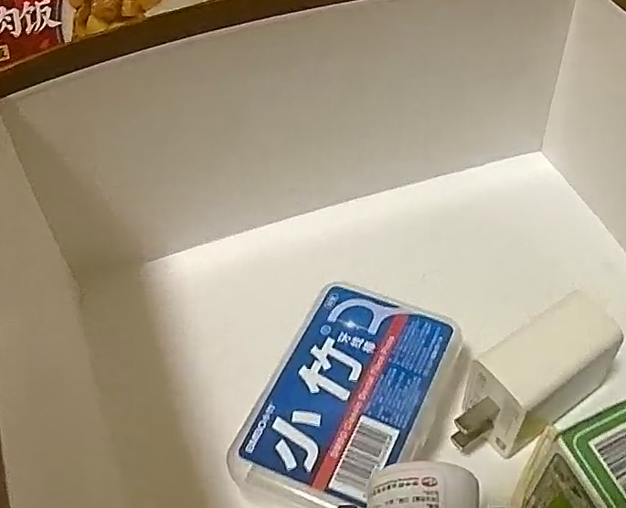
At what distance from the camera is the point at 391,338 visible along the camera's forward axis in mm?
232

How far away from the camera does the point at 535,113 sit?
0.317 m

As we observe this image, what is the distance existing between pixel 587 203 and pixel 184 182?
18.7cm

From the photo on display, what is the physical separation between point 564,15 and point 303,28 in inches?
4.65

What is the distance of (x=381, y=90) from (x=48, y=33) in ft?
0.614

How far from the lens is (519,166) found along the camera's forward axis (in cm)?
33.1

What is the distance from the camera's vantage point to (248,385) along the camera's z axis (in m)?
0.260

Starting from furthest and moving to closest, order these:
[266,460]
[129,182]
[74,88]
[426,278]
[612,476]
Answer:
[426,278], [129,182], [74,88], [266,460], [612,476]

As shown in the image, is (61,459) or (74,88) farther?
(74,88)

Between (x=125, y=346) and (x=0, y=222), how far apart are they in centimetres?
9.8

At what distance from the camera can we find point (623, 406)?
18.2 centimetres

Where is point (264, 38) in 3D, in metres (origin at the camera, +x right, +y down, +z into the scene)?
(-0.019, -0.079, 0.241)

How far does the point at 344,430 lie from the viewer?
0.690 feet

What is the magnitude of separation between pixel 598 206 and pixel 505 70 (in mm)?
78

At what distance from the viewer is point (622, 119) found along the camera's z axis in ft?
0.872

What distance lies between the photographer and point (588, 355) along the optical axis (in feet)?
0.701

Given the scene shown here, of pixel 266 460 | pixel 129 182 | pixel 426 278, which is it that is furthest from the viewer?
pixel 426 278

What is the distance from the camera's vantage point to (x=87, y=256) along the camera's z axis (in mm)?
284

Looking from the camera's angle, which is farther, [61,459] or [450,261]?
[450,261]

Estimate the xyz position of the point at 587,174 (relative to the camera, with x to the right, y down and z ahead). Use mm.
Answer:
(128, -41, 304)

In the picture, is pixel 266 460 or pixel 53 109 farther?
pixel 53 109

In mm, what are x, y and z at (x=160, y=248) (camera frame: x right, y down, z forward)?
(-68, -3, 299)

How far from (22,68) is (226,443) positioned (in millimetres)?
154
